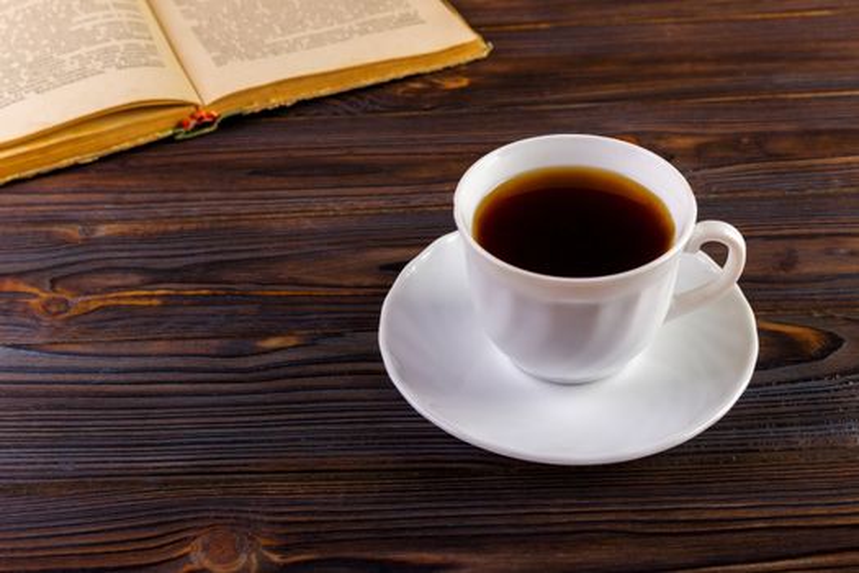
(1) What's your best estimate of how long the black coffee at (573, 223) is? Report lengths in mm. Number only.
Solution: 75
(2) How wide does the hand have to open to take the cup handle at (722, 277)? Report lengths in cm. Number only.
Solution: 2.2
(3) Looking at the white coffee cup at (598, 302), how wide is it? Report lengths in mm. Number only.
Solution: 89
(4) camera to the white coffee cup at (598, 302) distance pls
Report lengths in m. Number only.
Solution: 0.479
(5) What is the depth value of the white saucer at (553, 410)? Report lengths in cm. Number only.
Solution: 50.5
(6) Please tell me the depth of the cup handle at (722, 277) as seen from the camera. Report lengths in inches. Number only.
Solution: 20.0
